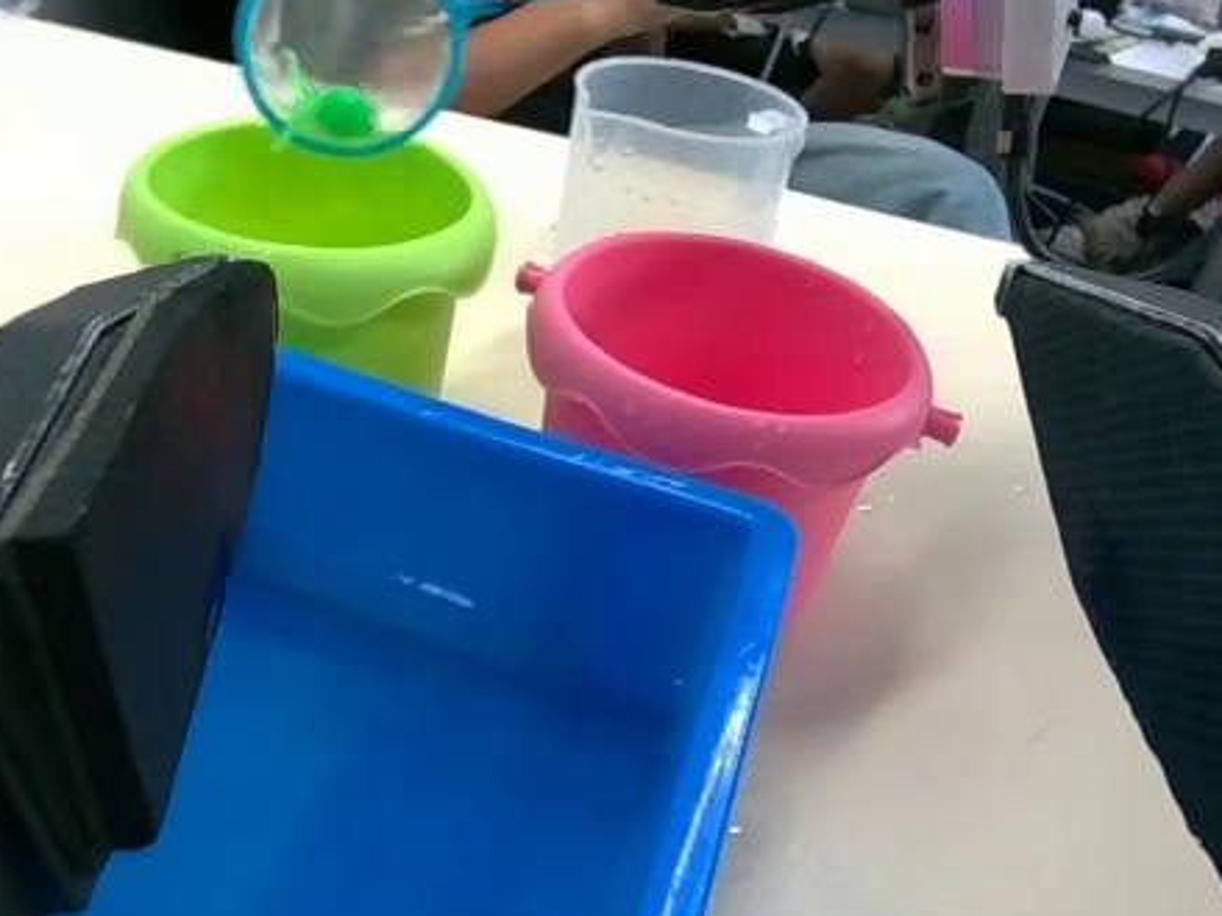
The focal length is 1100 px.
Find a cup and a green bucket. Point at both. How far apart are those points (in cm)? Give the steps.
Cup: pixel (722, 360), depth ≈ 34.3 cm
Green bucket: pixel (221, 179), depth ≈ 35.2 cm
Gap in the image plane ≈ 17.1 cm
Depth gap = 35.2 - 34.3 = 0.9 cm
Distance = √(gap in the image plane² + depth gap²) = √(17.1² + 0.9²) = 17.1 cm
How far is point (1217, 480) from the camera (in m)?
0.068
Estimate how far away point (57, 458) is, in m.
0.061
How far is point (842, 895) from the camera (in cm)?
25.3
